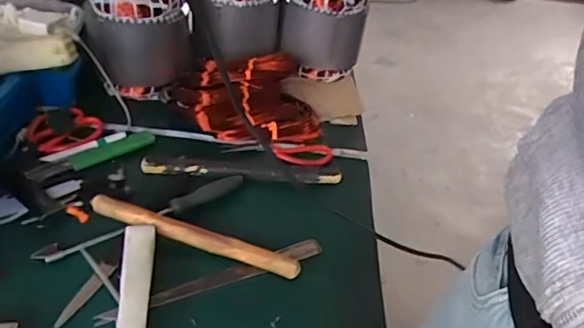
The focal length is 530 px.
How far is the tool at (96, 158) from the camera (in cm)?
70.5
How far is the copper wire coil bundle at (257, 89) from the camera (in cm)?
82.4
